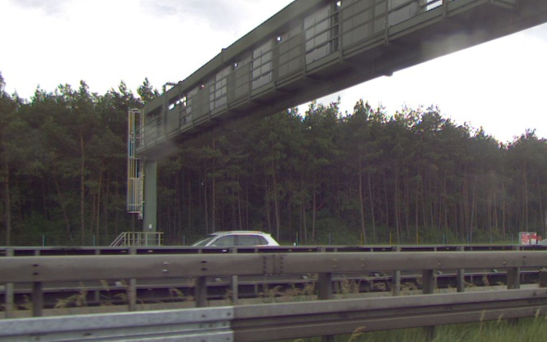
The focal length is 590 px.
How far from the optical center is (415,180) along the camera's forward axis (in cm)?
6080

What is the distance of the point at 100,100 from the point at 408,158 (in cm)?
3030

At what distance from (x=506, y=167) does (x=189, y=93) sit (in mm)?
52138

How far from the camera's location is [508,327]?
6.33m

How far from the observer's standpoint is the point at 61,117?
47.8 m

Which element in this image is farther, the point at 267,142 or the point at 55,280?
the point at 267,142

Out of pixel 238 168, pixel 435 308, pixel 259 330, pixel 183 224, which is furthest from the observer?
pixel 238 168

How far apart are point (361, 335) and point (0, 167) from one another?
139 feet

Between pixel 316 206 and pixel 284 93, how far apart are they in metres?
44.1

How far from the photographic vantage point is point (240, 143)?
176 ft

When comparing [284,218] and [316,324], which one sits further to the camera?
[284,218]

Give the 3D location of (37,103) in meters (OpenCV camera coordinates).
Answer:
(-19.13, -5.21, 49.38)

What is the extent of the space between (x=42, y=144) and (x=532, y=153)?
53.7 meters

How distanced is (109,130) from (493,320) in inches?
1645

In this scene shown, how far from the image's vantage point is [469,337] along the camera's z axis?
589 centimetres

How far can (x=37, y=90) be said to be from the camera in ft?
163

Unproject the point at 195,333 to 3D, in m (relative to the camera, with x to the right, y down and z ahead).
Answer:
(-0.63, 1.28, 4.78)

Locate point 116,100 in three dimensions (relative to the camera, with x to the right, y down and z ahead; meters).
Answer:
(-12.71, -5.48, 49.21)

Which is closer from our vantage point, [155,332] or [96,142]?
[155,332]

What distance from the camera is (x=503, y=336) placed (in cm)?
602

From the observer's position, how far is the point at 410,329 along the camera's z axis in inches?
236

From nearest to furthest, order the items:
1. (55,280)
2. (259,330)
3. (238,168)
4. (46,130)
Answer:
(55,280) < (259,330) < (46,130) < (238,168)

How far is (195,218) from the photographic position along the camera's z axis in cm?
6440
